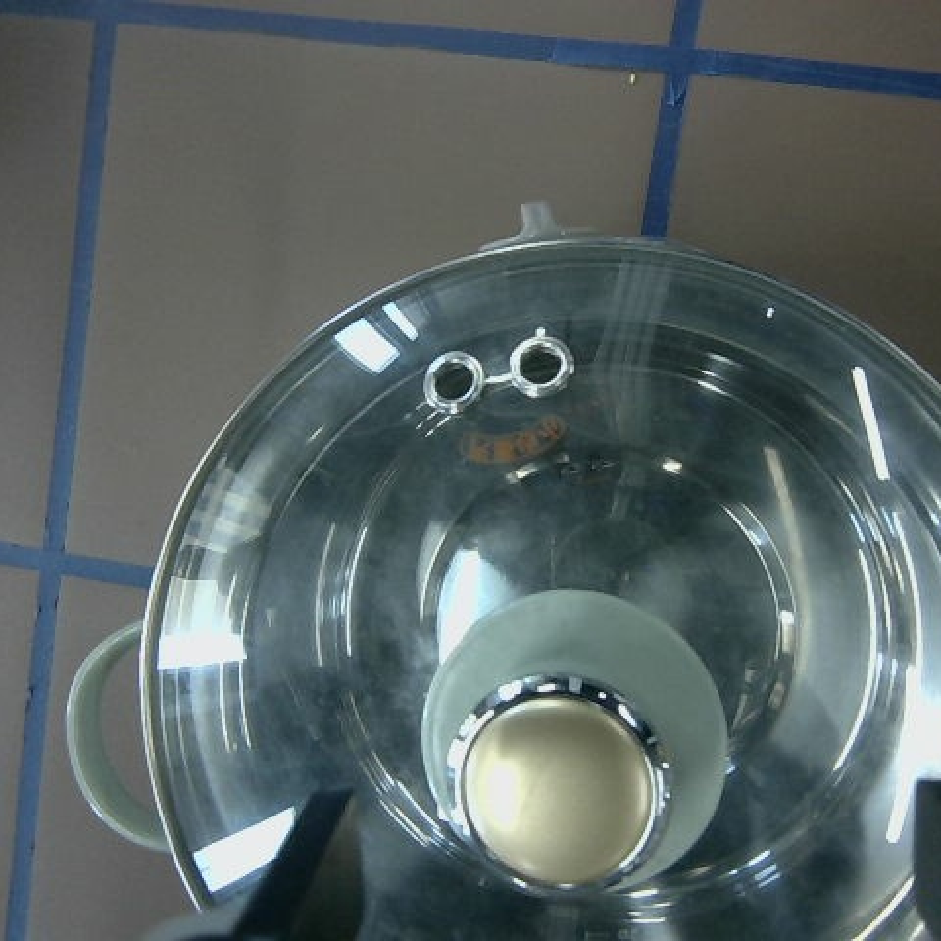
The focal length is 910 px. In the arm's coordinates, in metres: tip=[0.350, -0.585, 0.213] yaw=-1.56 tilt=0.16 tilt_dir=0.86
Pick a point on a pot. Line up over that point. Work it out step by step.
Pot: at (659, 685)
Where the gripper would land: (632, 785)
Error right in the picture ≈ 0.005 m
Error up in the picture ≈ 0.014 m
Picture right, in the arm's axes = (cos(yaw), sin(yaw)) = (cos(-1.56), sin(-1.56)) = (0.011, -1.000)
Picture up, in the arm's axes = (-sin(yaw), cos(yaw)) = (1.000, 0.011)
Move = error right × picture right + error up × picture up = 0.005 × (0.011, -1.000) + 0.014 × (1.000, 0.011) = (0.014, -0.005) m
New position = tip + move = (0.350, -0.585) + (0.014, -0.005) = (0.364, -0.590) m
Distance to move = √(0.014² + (-0.005)²) = 0.015 m
Lined up before moving (within 0.02 m)? 0.015 < 0.02, so yes
